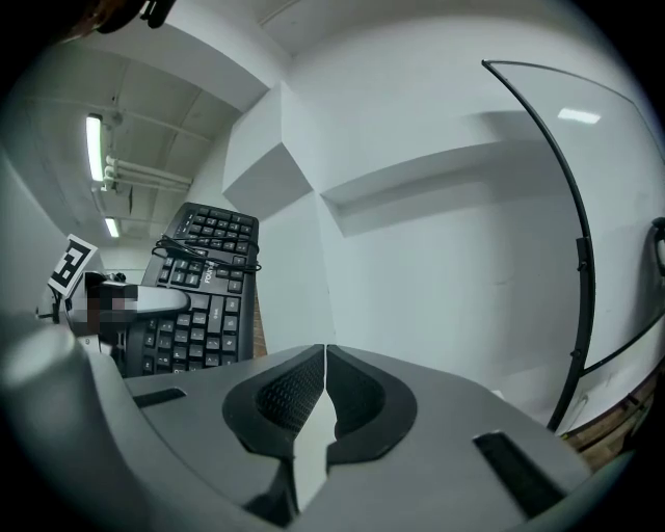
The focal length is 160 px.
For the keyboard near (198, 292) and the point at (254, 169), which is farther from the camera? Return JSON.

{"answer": "point at (254, 169)"}

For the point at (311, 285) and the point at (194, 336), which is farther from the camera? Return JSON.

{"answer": "point at (311, 285)"}

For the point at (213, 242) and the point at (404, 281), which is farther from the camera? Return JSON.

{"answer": "point at (404, 281)"}

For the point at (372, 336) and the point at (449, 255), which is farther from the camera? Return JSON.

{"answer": "point at (372, 336)"}

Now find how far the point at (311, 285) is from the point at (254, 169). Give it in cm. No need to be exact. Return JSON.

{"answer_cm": 49}

